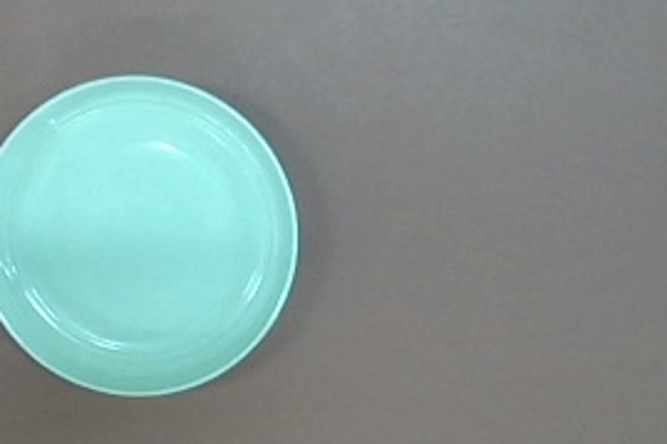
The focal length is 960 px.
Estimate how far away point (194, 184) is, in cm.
60.6
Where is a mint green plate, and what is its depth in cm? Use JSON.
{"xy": [135, 202], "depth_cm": 60.9}
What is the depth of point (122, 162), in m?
0.605
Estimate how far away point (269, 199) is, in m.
0.599
